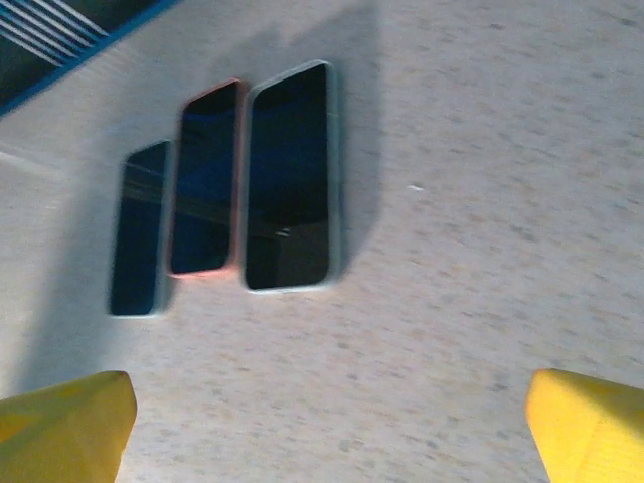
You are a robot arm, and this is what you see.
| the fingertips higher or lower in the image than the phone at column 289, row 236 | Lower. |
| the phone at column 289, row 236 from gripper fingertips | 6 inches. |
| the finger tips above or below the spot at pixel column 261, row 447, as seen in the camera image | Above. |
